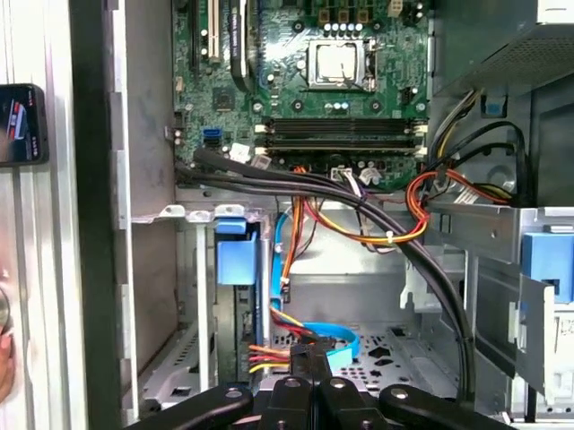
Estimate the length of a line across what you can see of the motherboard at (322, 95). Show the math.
True span ≈ 24.3 cm
Opposite edges: (174, 95), (426, 95)
Span in the image = 426 - 174 = 252 px
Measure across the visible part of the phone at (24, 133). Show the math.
True span ≈ 7.9 cm
Opposite edges: (24, 84), (24, 165)
Span in the image = 165 - 84 = 81 px
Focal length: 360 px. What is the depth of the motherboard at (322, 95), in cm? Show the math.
Distance = focal length * true span / span in the image = 360 * 24.3 / 252 = 34.7 cm
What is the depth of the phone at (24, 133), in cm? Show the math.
Distance = focal length * true span / span in the image = 360 * 7.9 / 81 = 35.1 cm
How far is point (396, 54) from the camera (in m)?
0.337
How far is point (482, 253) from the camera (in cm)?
24.2
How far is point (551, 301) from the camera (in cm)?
17.8
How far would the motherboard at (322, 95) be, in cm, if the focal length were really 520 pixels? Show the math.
Distance = focal length * true span / span in the image = 520 * 24.3 / 252 = 50.1 cm
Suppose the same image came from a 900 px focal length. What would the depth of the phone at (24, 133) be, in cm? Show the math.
Distance = focal length * true span / span in the image = 900 * 7.9 / 81 = 87.8 cm
